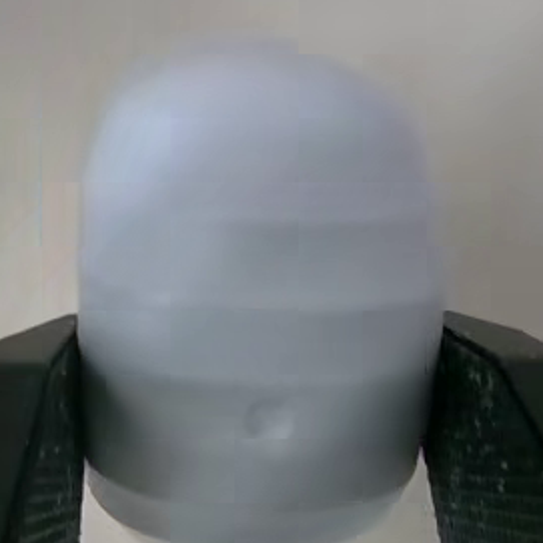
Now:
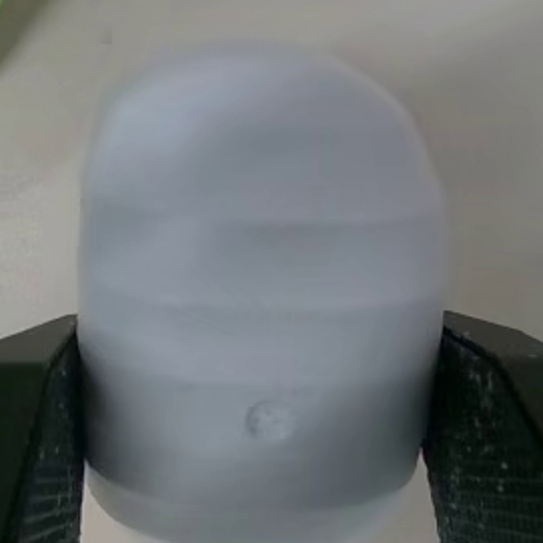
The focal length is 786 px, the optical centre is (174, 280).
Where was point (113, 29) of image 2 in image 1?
[1, 172]
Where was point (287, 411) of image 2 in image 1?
moved
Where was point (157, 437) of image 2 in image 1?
moved
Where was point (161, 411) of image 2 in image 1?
moved
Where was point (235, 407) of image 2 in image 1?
moved
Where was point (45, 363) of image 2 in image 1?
on the gripper
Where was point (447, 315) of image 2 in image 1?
on the gripper
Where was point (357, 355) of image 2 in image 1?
moved
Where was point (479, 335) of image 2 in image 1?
on the gripper
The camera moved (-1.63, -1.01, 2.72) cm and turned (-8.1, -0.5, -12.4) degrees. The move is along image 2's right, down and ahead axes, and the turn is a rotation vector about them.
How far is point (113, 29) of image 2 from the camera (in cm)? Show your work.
Match in image 1: (1, 172)
Lens distortion: small
Without the rotation = (1, 172) rotated by (8.1, 0.5, 12.4) degrees = (43, 21)
Parallax in x = 43 - 113 = -70 px
Pixels from centre = 43 - 174 = -131 px
Depth = (focal length * move right - pixels from centre * move ahead) / parallax = (786 * (-1.63) - (-131) * 2.72) / (-70) = (-1281.18 - (-356.32)) / (-70) = -924.86 / (-70) = 13.2 cm
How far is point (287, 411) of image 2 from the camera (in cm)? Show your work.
Match in image 1: it moved, so can't triangulate
Depth ~ 7.9 cm
